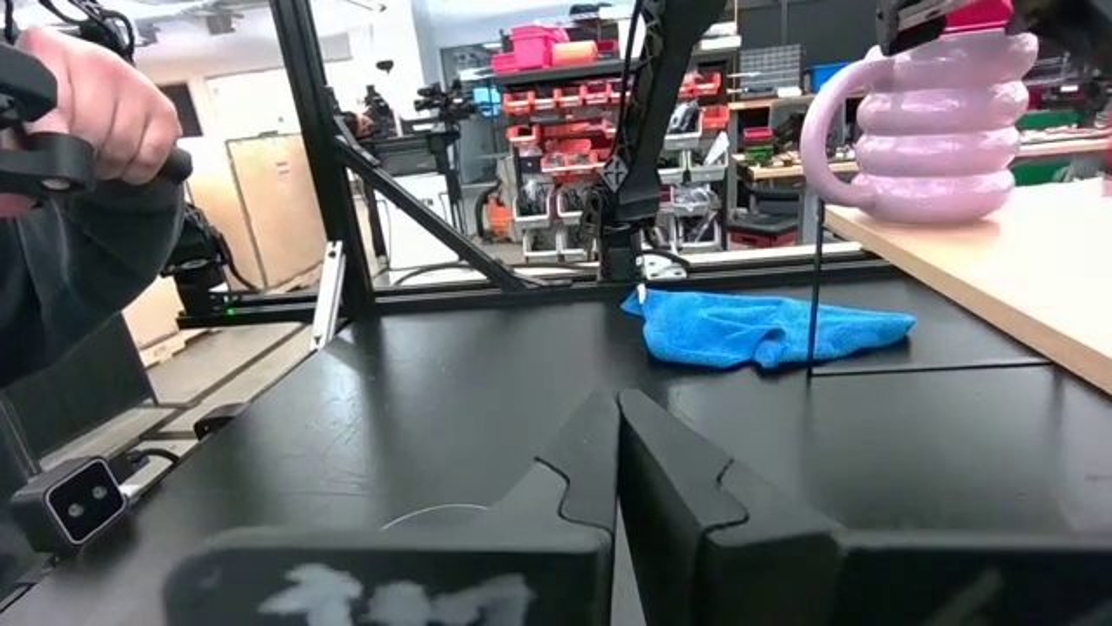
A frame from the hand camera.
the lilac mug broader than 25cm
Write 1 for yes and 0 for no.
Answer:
0
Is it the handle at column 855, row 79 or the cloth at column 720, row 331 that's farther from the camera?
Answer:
My answer is the cloth.
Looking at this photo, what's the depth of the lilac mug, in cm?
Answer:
I'd say 30.8cm.
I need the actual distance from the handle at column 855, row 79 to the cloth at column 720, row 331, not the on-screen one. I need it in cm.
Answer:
Straight line: 27.3cm.
